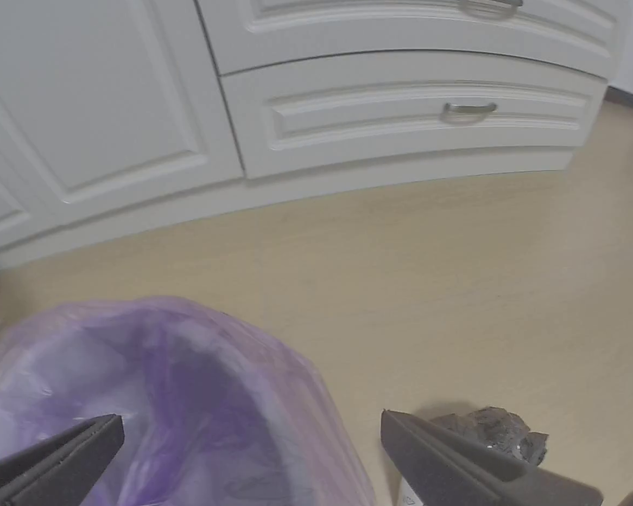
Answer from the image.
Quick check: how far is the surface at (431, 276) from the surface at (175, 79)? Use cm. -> approximately 47.3 centimetres
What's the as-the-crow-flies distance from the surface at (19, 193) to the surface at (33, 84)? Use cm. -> approximately 23.6 centimetres
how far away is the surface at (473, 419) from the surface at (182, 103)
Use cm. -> approximately 53.4 centimetres
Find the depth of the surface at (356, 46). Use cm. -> approximately 34.5 centimetres
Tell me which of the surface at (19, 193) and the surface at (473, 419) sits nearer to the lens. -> the surface at (473, 419)
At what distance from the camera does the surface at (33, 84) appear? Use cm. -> approximately 23.4 centimetres
